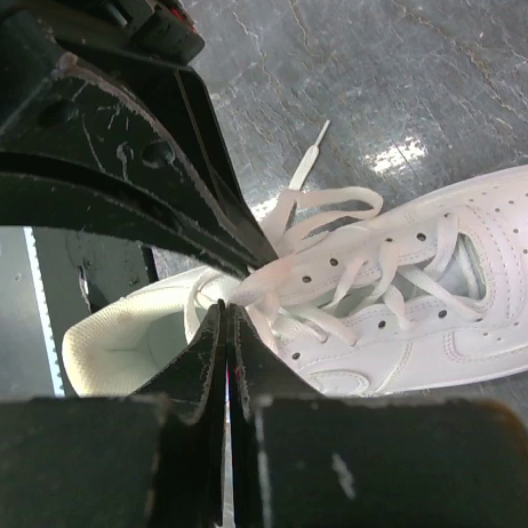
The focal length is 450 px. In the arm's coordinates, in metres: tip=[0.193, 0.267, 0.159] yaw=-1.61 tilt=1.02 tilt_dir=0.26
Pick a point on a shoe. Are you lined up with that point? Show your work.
Shoe: at (469, 285)
Where the gripper would land if lowered vertically: (267, 313)
Gap right in the picture: about 0.074 m
Gap up in the picture: about 0.010 m
Picture right, in the arm's axes = (cos(yaw), sin(yaw)) = (cos(-1.61), sin(-1.61)) = (-0.039, -0.999)
Picture up, in the arm's axes = (-sin(yaw), cos(yaw)) = (0.999, -0.039)
Move = gap right * picture right + gap up * picture up = 0.074 * (-0.039, -0.999) + 0.010 * (0.999, -0.039) = (0.007, -0.074) m
New position = tip + move = (0.193, 0.267) + (0.007, -0.074) = (0.200, 0.193) m
Length of the move = sqrt(0.007^2 + (-0.074)^2) = 0.074 m
Lined up (within 0.02 m)? 0.074 >= 0.02, so no
